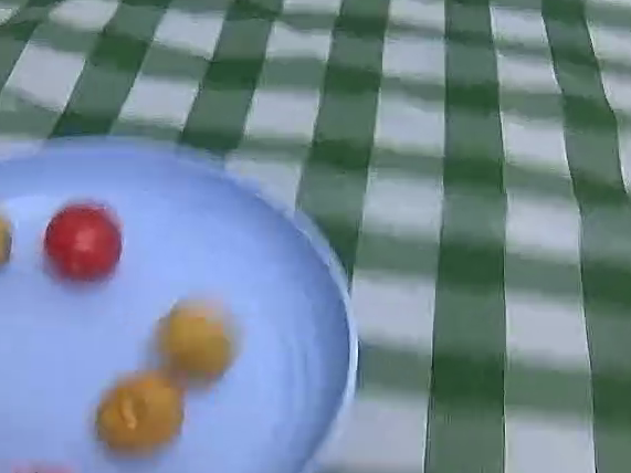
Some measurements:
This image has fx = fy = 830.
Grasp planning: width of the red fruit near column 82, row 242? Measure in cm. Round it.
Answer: 3 cm
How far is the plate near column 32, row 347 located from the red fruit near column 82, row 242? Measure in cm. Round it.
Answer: 4 cm
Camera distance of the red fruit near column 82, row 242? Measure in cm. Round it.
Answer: 29 cm
